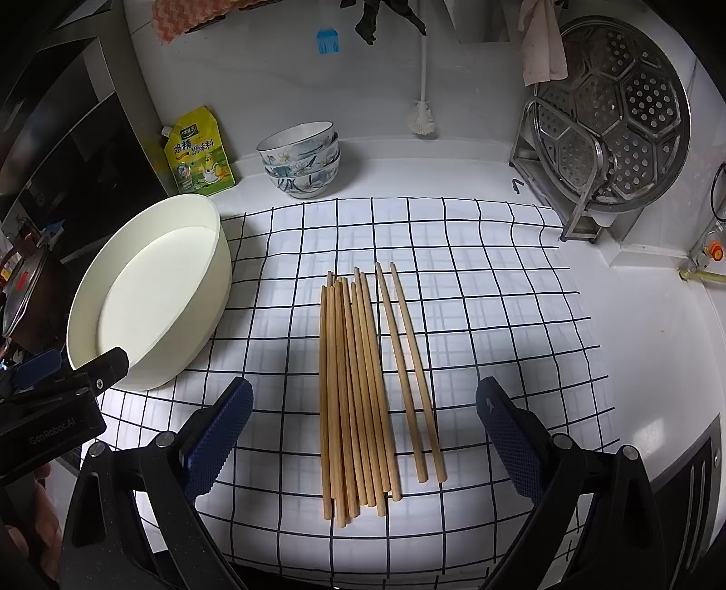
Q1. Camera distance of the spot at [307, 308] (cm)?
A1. Maybe 29.9 centimeters.

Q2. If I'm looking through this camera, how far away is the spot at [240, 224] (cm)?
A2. Around 36.8 centimeters.

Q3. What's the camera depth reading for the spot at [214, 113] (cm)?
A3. Depth: 34.9 centimeters.

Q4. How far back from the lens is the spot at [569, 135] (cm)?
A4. It's about 26.5 centimeters away.

